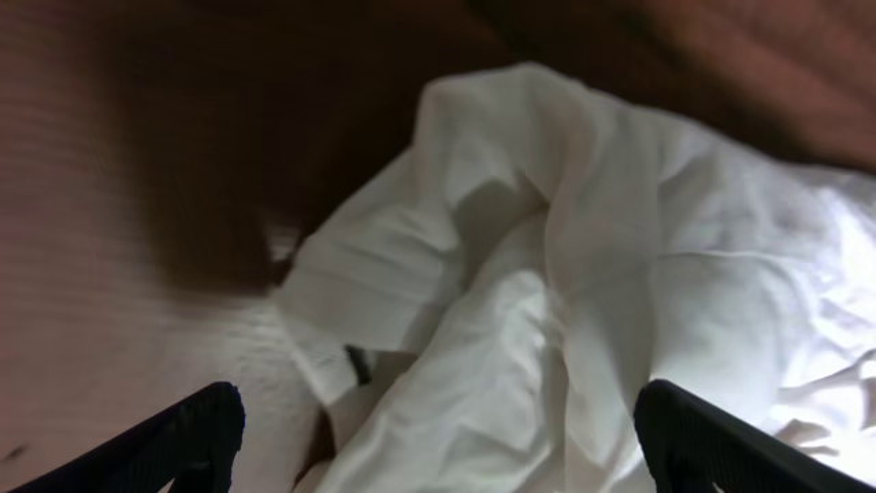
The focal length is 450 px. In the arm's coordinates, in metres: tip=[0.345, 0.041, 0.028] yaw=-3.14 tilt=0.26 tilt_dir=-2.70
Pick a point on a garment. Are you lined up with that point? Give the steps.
Garment: pixel (579, 252)
Going straight down, the gripper lands at: (427, 375)
Offset right in the image ≈ 0.031 m
Offset up in the image ≈ 0.031 m
Image right, in the arm's axes = (cos(yaw), sin(yaw)) = (cos(-3.14), sin(-3.14)) = (-1.000, -0.002)
Image up, in the arm's axes = (-sin(yaw), cos(yaw)) = (0.002, -1.000)
Move = offset right · image right + offset up · image up = 0.031 · (-1.000, -0.002) + 0.031 · (0.002, -1.000) = (-0.031, -0.031) m
New position = tip + move = (0.345, 0.041) + (-0.031, -0.031) = (0.314, 0.010) m
Length of the move = √((-0.031)² + (-0.031)²) = 0.044 m
Lined up (within 0.02 m)? 0.044 ≥ 0.02, so no
